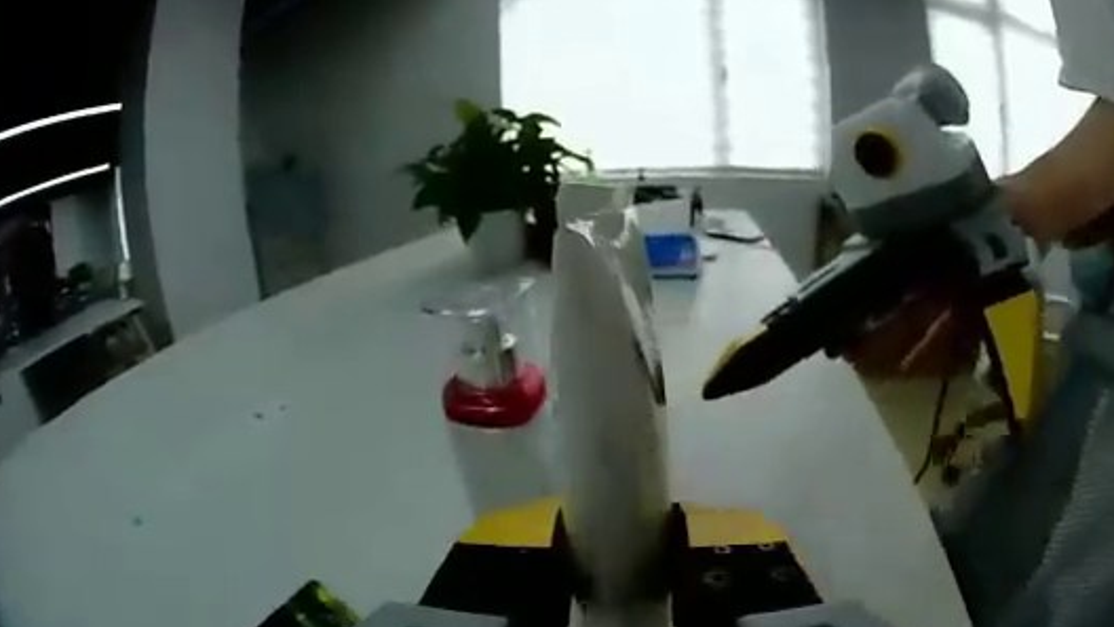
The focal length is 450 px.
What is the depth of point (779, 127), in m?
1.959
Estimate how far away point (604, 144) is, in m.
2.153
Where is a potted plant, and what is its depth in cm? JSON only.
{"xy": [488, 182], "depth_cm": 85.5}
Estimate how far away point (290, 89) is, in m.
2.205
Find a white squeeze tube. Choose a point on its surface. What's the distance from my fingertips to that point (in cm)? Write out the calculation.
Where the fingertips would meet: pixel (596, 486), depth ≈ 12.4 cm
White squeeze tube: pixel (606, 357), depth ≈ 9.3 cm
Forward = object depth - fingertip depth = 9.3 - 12.4 = -3.1 cm
Right of the fingertips ≈ 0.3 cm
Down from the fingertips ≈ -4.1 cm
Total distance = √(forward² + right² + down²) = √((-3.1)² + 0.3² + (-4.1)²) = 5.1 cm
